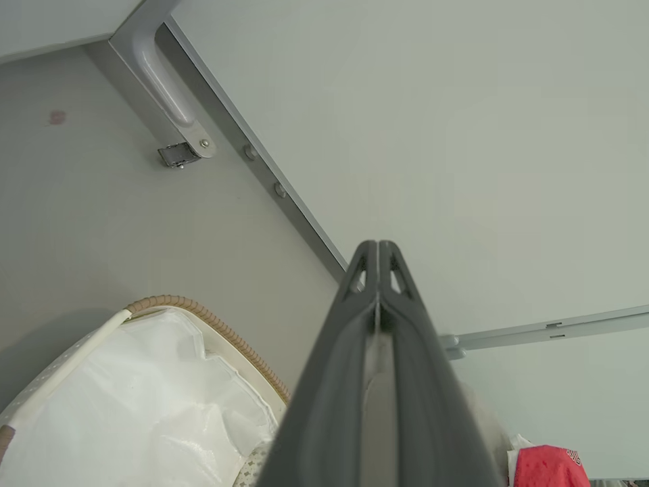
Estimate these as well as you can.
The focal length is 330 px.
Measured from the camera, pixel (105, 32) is 450 mm away.
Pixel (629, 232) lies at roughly 541 mm from the camera.
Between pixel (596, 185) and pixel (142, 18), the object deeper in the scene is pixel (596, 185).
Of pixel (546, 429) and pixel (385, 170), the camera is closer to pixel (385, 170).
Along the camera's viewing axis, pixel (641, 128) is 430 mm out.
